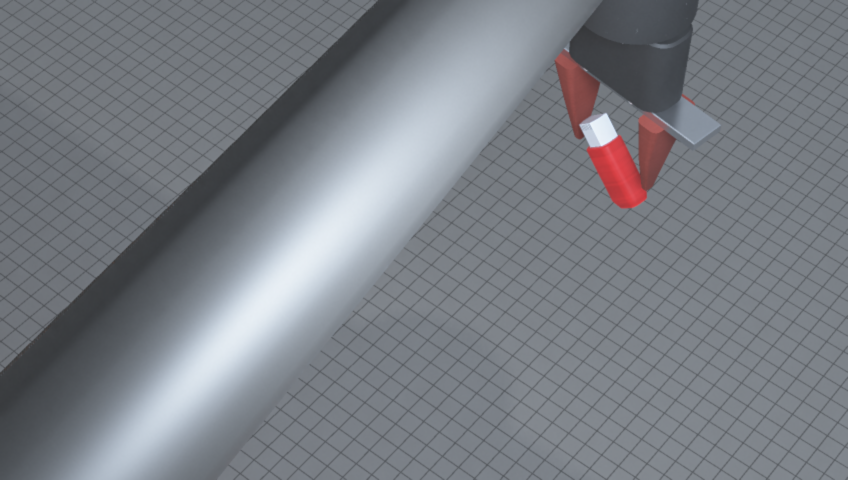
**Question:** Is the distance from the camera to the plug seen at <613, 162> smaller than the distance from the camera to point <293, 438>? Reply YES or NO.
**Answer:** YES

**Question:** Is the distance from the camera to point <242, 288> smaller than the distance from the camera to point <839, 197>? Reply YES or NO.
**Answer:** YES

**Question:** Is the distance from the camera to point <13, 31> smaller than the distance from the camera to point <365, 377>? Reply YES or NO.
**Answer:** NO

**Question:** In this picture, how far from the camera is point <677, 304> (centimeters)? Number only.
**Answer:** 200

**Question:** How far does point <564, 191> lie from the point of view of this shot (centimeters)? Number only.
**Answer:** 211

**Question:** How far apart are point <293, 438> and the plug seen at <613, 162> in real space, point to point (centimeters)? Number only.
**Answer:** 98

